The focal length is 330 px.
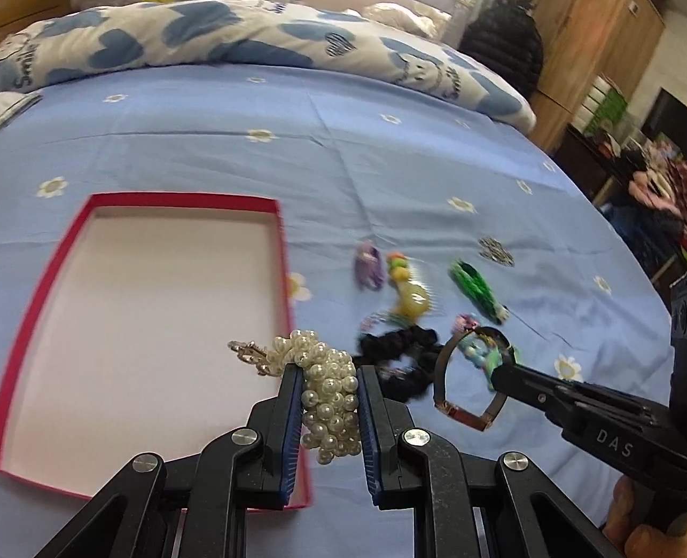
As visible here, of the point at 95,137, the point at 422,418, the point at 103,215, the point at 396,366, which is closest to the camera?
the point at 422,418

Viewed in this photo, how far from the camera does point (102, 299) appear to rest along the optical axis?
0.730ft

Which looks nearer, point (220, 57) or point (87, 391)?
point (87, 391)

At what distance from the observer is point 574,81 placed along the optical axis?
1.490 m

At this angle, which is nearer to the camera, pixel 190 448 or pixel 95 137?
pixel 190 448

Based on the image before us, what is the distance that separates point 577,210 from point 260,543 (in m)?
0.948

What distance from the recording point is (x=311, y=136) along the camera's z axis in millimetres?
507

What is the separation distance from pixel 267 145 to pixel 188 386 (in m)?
0.373

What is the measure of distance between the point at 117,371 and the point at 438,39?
75.26 inches

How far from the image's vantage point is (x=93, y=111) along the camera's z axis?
0.423 metres

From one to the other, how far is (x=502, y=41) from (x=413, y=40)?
133.9cm

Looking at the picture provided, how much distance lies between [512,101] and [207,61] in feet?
3.545

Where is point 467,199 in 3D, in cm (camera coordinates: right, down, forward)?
(20.8, -13.4, 51.7)

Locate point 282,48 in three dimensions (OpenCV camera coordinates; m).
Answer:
(-0.150, -0.605, 0.701)

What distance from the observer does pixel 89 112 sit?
16.42 inches

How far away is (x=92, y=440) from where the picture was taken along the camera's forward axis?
14.9cm

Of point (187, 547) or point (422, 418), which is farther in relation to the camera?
point (422, 418)

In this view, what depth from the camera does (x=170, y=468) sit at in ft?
0.206

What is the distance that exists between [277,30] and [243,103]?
358mm

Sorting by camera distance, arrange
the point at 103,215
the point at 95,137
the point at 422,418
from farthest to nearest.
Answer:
1. the point at 95,137
2. the point at 103,215
3. the point at 422,418

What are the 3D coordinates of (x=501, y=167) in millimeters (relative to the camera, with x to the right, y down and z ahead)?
(387, -272, 707)

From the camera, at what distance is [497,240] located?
46.2 centimetres

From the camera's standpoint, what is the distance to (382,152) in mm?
538
